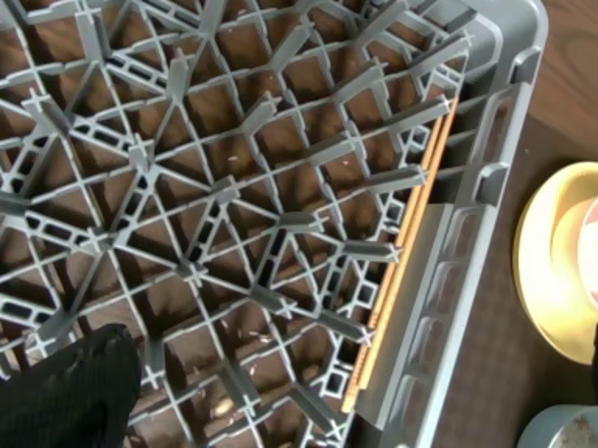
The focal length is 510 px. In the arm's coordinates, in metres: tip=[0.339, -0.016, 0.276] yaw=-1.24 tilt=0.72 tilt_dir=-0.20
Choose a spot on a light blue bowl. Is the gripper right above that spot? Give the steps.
Light blue bowl: pixel (555, 417)
Spot straight below the gripper: (193, 273)
Gap right in the image ≈ 0.301 m
Gap up in the image ≈ -0.124 m
Image right, in the arm's axes = (cos(yaw), sin(yaw)) = (cos(-1.24), sin(-1.24)) = (0.325, -0.946)
Image up, in the arm's axes = (-sin(yaw), cos(yaw)) = (0.946, 0.325)
Move = gap right * image right + gap up * image up = 0.301 * (0.325, -0.946) + (-0.124) * (0.946, 0.325) = (-0.019, -0.325) m
New position = tip + move = (0.339, -0.016) + (-0.019, -0.325) = (0.320, -0.341) m
Length of the move = sqrt((-0.019)^2 + (-0.325)^2) = 0.326 m
Lined up (within 0.02 m)? 0.326 >= 0.02, so no
